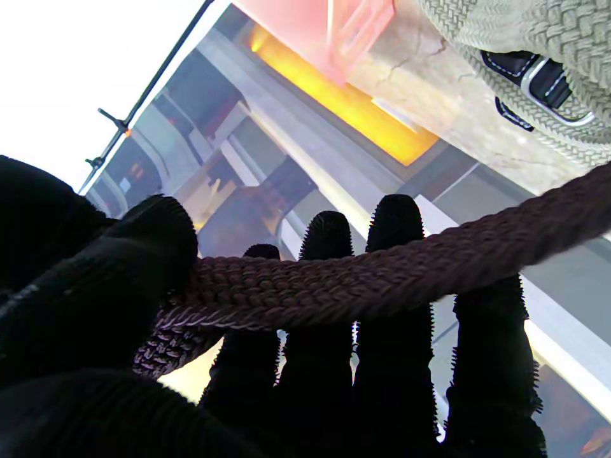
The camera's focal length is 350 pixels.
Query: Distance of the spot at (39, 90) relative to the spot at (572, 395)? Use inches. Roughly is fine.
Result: roughly 47 in
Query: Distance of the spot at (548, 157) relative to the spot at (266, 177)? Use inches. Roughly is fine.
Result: roughly 18 in
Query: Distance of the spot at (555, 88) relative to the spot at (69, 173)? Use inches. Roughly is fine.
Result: roughly 47 in
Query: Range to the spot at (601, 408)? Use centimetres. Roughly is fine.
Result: That's 30 cm.
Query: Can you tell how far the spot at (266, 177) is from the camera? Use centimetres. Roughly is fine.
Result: It's roughly 67 cm from the lens.
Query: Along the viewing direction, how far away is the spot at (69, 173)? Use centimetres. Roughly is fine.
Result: Maybe 105 cm.
